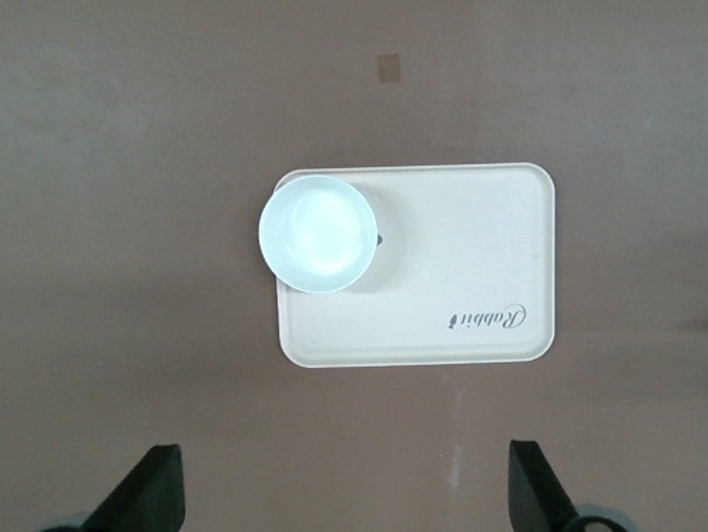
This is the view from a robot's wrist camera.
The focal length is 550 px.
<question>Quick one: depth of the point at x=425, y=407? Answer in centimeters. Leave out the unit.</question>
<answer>63.5</answer>
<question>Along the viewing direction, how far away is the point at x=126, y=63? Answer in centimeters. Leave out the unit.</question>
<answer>59.8</answer>
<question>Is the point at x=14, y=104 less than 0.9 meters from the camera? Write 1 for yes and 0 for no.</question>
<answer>1</answer>
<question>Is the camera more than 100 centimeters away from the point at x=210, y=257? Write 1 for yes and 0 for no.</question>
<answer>0</answer>
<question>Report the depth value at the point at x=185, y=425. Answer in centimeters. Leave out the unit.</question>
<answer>65.4</answer>
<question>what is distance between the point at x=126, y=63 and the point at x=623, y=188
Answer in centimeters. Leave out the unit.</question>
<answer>55.8</answer>
